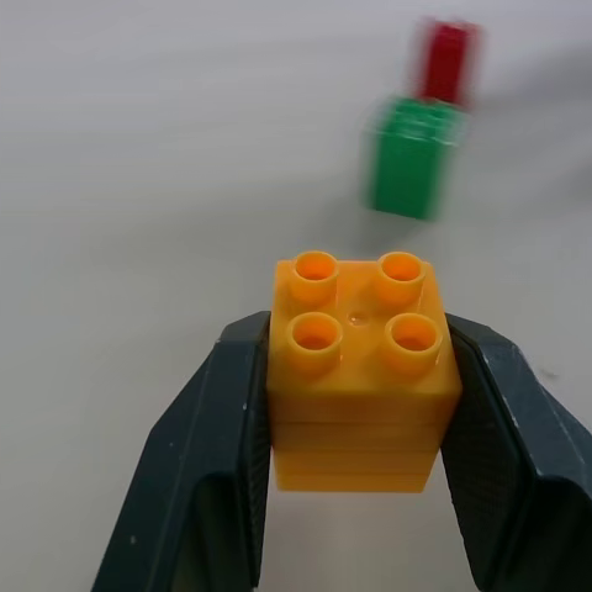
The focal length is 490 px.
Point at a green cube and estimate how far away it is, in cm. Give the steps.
Location: (417, 132)
Edge pixels: (400, 213), (424, 102)
Apparent size = √((424 - 400)² + (213 - 102)²) = 114 px
Real size ≈ 5.0 cm
Depth = focal length × real size / apparent size = 490 × 5.0 / 114 = 21.5 cm
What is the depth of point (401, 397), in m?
0.077
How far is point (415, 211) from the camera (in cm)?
21.2
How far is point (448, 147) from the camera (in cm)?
19.5
